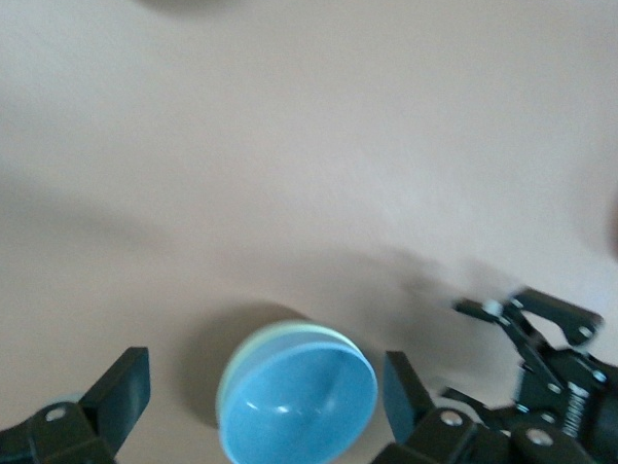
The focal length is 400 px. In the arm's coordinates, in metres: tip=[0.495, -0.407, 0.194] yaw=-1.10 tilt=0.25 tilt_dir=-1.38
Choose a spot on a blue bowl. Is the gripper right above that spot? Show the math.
Blue bowl: pixel (300, 407)
Spot straight below the gripper: (228, 258)
Error right in the picture ≈ 0.061 m
Error up in the picture ≈ -0.148 m
Picture right, in the arm's axes = (cos(yaw), sin(yaw)) = (cos(-1.10), sin(-1.10)) = (0.454, -0.891)
Picture up, in the arm's axes = (-sin(yaw), cos(yaw)) = (0.891, 0.454)
Move = error right * picture right + error up * picture up = 0.061 * (0.454, -0.891) + (-0.148) * (0.891, 0.454) = (-0.104, -0.122) m
Target = tip + move = (0.495, -0.407) + (-0.104, -0.122) = (0.391, -0.529) m
Distance to move = sqrt((-0.104)^2 + (-0.122)^2) = 0.160 m
Lined up (within 0.02 m)? 0.160 >= 0.02, so no
